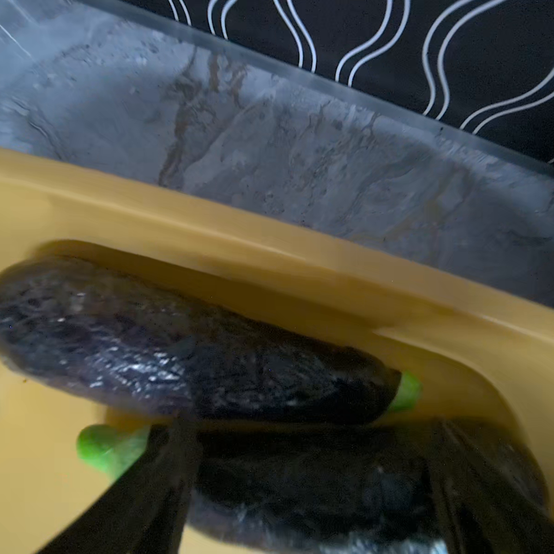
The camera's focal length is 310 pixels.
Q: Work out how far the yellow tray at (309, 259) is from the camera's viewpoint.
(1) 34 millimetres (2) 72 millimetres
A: (2) 72 millimetres
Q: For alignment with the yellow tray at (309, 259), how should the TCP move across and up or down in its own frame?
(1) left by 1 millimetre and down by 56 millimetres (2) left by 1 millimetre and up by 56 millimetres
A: (2) left by 1 millimetre and up by 56 millimetres
